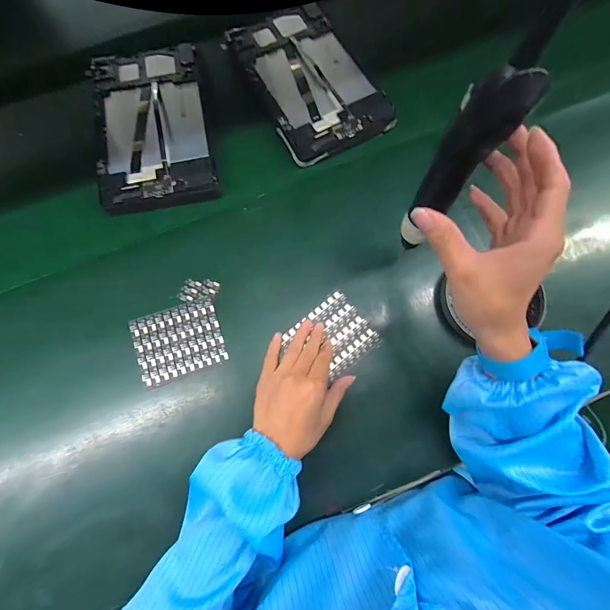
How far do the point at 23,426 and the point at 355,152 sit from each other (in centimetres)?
58.1

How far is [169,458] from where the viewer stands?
1.158 feet

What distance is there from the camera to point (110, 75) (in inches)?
17.58

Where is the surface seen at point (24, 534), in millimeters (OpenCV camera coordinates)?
(-291, 238, 332)

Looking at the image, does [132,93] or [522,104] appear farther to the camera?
[132,93]

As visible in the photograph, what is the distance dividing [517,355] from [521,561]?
0.15m

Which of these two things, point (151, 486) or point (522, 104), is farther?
point (151, 486)

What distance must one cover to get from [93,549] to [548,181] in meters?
0.52

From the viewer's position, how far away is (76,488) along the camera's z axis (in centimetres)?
34.3

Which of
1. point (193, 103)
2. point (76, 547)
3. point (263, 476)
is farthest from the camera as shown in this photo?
point (193, 103)

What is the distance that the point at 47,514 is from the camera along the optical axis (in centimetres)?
33.7

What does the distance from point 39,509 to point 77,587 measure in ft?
0.29

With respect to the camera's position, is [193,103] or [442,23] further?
[442,23]

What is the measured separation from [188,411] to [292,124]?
1.256 feet

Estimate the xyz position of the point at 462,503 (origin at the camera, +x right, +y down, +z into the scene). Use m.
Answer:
(0.153, 0.194, 0.312)

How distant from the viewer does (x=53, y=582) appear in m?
0.32

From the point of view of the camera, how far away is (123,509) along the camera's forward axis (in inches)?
13.46

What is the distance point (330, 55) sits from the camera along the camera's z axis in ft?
1.48

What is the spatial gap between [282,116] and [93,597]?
0.58 meters

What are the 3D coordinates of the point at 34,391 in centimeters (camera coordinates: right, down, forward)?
(-38.2, 12.2, 45.2)

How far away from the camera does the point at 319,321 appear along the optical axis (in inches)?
15.09

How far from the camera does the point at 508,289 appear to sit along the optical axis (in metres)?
0.22

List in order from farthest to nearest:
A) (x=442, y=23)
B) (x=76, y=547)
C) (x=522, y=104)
(x=442, y=23) → (x=76, y=547) → (x=522, y=104)
